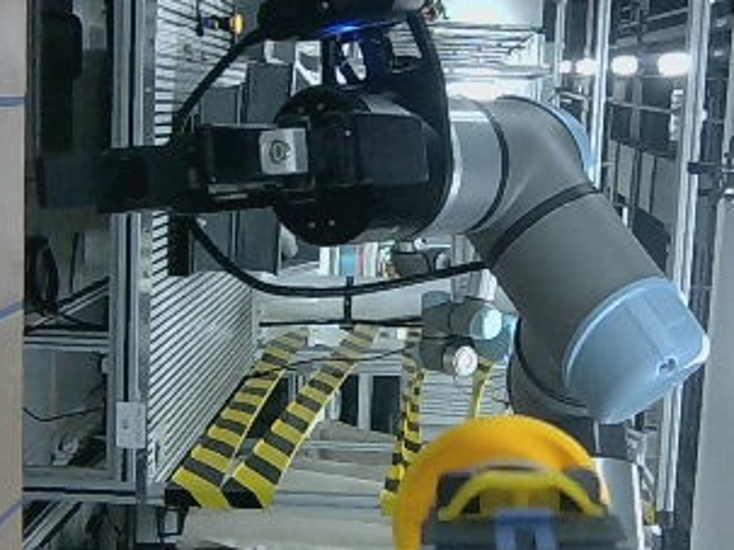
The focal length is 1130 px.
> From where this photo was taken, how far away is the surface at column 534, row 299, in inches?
23.7 inches
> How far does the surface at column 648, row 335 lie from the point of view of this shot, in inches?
22.9 inches
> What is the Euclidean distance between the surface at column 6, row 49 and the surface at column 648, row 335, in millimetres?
856 millimetres
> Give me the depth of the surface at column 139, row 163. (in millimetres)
467 millimetres
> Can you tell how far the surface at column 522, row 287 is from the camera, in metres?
0.605 metres
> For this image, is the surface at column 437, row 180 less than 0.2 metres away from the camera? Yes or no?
no
